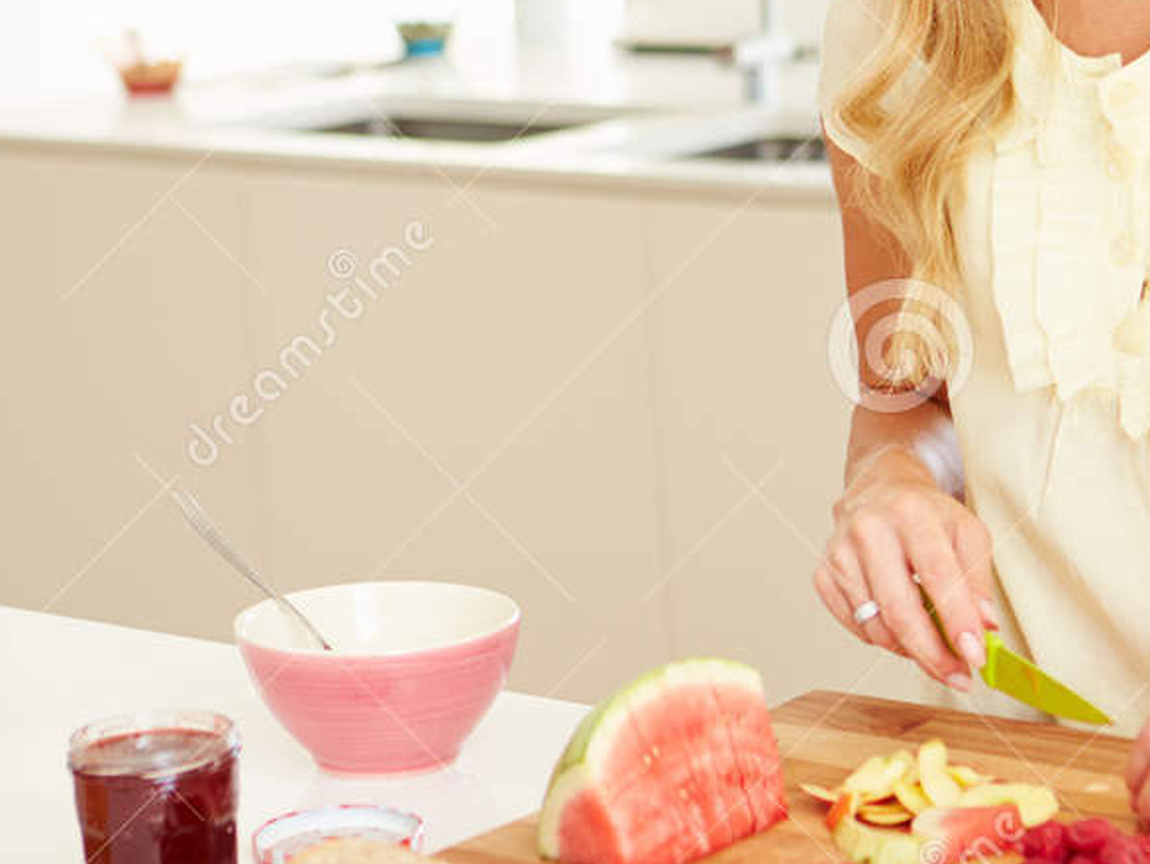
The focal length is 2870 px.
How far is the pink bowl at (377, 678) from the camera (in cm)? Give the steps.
Edge pixels: (233, 636), (519, 636)
Real span: about 17.1 cm
Span in pixels = 519 - 233 = 286 px
Depth = focal length * real span / span in pixels = 2870 * 17.1 / 286 = 171.6 cm
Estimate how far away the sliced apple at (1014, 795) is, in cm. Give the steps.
Edge pixels: (939, 806), (1060, 806)
Real span: about 6.5 cm
Span in pixels = 1060 - 939 = 121 px
Depth = focal length * real span / span in pixels = 2870 * 6.5 / 121 = 154.2 cm
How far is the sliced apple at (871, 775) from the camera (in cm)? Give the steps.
Edge pixels: (831, 794), (920, 766)
Real span: about 5.0 cm
Span in pixels = sqrt((920 - 831)^2 + (794 - 766)^2) = 93 px
Depth = focal length * real span / span in pixels = 2870 * 5.0 / 93 = 154.3 cm
